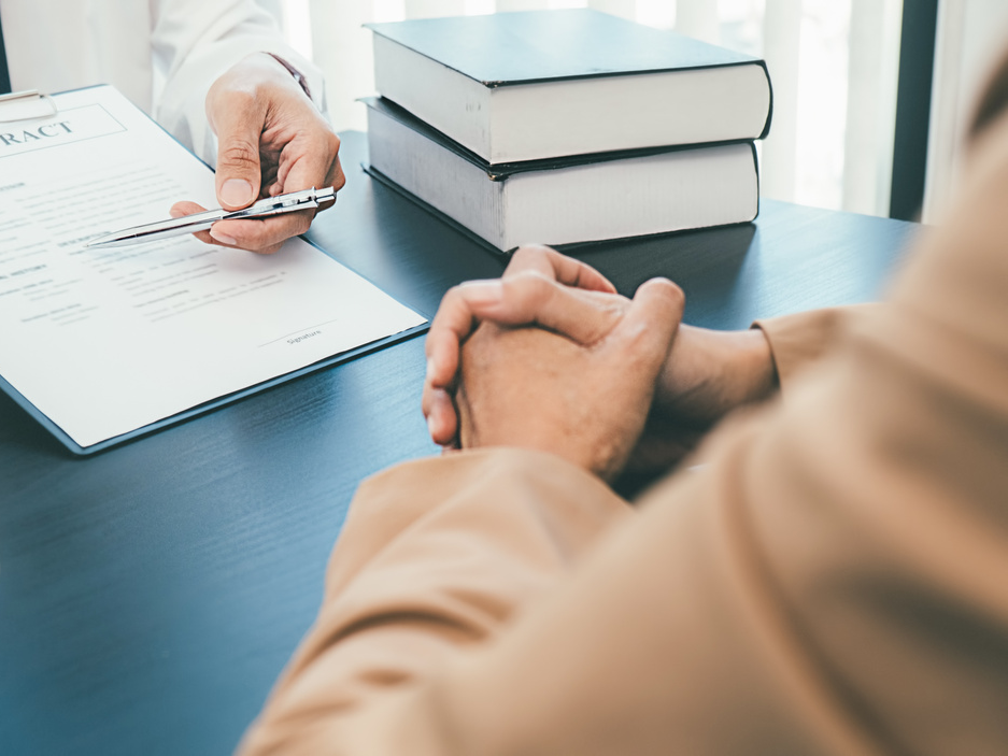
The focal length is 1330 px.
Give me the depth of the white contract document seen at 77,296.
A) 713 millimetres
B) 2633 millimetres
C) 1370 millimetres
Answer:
A
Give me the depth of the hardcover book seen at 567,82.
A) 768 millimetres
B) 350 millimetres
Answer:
A
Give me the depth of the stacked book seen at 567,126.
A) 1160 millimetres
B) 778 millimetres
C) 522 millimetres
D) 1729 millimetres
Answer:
B
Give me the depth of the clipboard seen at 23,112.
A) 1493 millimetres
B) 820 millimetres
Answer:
B
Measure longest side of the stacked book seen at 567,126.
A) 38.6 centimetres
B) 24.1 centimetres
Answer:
B
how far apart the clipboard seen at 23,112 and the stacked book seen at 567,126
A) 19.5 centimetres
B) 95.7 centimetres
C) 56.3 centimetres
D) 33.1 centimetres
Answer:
D
